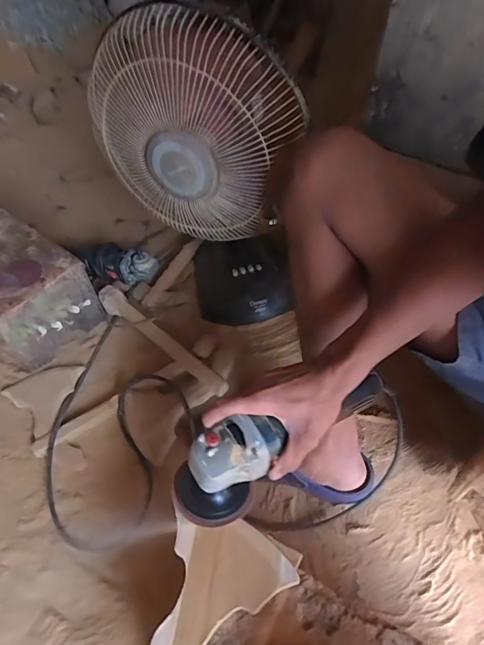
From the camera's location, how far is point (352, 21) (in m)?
0.962

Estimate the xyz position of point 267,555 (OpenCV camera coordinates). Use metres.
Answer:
(0.028, 0.252, 0.434)

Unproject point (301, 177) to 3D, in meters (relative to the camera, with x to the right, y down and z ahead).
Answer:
(0.070, -0.170, 0.489)

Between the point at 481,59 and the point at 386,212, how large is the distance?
22.5 cm

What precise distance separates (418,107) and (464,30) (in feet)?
0.323

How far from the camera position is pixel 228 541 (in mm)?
442

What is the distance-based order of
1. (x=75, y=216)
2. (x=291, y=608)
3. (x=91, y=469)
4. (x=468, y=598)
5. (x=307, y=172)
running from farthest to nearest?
(x=75, y=216), (x=91, y=469), (x=468, y=598), (x=307, y=172), (x=291, y=608)

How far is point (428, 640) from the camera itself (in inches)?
20.07

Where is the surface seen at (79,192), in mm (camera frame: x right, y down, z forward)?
(-452, -360, 1175)

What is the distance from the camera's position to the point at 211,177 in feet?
2.002

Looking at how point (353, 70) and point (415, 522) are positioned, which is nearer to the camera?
point (415, 522)

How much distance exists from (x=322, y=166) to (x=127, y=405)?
500mm

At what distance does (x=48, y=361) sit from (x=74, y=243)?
0.418m

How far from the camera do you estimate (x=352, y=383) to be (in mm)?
428

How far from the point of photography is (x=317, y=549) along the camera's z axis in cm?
59.5

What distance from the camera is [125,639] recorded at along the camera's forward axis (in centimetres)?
53.7

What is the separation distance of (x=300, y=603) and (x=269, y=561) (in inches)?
1.96

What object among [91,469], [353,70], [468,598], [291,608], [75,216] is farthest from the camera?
[75,216]

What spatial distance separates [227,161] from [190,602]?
532 millimetres

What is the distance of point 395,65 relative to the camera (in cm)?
57.8

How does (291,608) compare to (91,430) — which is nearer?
(291,608)

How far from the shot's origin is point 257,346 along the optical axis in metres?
0.849

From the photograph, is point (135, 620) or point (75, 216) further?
point (75, 216)
